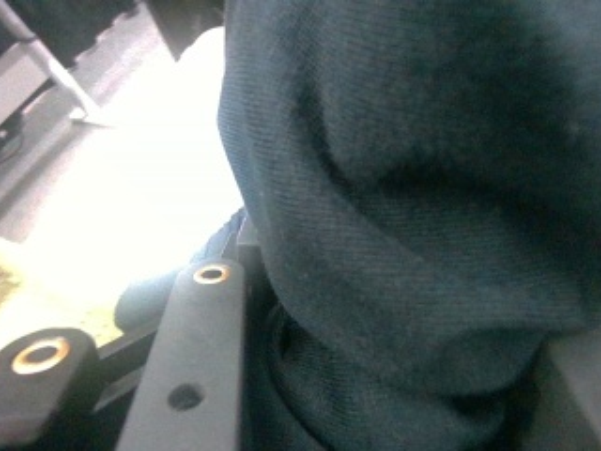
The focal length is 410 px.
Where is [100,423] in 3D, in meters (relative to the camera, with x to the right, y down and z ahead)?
(-0.030, 0.030, 0.064)

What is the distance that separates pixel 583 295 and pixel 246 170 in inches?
2.20

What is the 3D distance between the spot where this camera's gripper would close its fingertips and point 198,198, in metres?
0.350

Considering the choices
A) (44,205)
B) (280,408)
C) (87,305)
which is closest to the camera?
(280,408)

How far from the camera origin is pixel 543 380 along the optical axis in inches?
2.35

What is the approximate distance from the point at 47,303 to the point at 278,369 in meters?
0.415

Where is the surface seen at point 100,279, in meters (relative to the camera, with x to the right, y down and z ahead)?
(-0.193, 0.052, 0.409)

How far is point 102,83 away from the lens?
2.022 metres

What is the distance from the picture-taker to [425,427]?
0.064 m

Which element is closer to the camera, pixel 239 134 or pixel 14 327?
pixel 239 134

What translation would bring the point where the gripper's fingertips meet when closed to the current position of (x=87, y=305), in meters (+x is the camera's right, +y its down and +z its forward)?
(-0.210, 0.079, 0.287)

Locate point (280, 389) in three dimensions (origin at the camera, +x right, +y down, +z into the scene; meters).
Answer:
(-0.003, 0.029, 0.073)

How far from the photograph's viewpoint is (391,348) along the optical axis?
0.199 feet

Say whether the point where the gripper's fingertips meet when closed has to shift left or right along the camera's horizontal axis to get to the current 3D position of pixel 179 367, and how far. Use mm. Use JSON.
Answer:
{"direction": "left", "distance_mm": 30}

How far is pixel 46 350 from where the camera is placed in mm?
65

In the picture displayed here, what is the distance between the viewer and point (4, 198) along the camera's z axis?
1681mm

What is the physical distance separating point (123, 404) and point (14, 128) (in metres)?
2.345

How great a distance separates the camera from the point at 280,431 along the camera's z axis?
0.229 feet

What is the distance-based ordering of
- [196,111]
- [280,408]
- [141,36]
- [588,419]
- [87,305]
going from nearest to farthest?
[588,419] → [280,408] → [87,305] → [196,111] → [141,36]

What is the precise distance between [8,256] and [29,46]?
1679 mm

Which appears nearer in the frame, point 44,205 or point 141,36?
point 44,205

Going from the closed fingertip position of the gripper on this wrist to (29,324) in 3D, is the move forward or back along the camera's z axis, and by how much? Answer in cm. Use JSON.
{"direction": "forward", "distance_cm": 29.4}

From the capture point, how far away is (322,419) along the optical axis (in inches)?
2.74

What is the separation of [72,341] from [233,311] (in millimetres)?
25

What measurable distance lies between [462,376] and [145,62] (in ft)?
7.408

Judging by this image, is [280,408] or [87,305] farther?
[87,305]

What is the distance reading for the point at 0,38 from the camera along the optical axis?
1666mm
